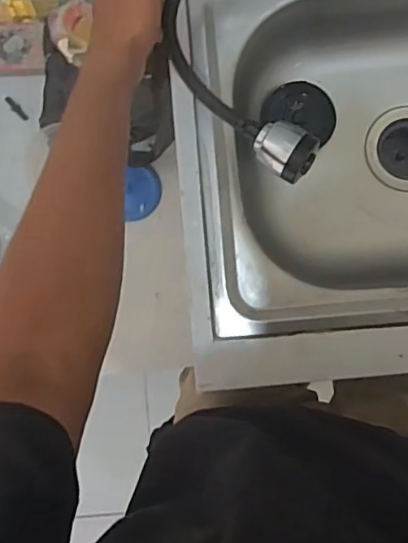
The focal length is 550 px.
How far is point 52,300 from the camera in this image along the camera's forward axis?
393mm

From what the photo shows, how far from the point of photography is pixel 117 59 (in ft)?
1.430

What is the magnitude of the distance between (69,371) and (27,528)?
0.120 meters

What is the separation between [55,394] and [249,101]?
0.413m

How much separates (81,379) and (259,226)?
34.2 centimetres

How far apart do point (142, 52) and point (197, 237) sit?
20.2cm

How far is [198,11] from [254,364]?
379 millimetres

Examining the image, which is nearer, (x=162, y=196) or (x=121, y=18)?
(x=121, y=18)

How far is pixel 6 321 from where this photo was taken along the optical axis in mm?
388

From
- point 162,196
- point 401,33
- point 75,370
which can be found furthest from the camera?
point 162,196

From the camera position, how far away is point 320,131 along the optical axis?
0.681 m

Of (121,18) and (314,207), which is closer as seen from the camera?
(121,18)

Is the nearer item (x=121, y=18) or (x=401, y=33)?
(x=121, y=18)

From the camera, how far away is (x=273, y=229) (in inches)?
26.90

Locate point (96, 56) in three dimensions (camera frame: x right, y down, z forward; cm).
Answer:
(-8.4, -17.1, 43.7)

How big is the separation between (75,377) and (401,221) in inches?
17.64

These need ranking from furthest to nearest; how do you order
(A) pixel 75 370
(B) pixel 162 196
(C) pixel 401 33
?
(B) pixel 162 196 > (C) pixel 401 33 > (A) pixel 75 370

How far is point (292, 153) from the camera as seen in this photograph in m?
0.484

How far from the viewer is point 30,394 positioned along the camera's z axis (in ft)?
1.218

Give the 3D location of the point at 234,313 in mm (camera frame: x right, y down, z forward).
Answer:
(34, 42, 577)

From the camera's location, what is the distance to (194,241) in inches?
23.02

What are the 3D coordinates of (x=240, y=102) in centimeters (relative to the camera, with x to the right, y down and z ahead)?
(4.3, -19.7, 62.6)

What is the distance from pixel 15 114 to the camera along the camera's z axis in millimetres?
757
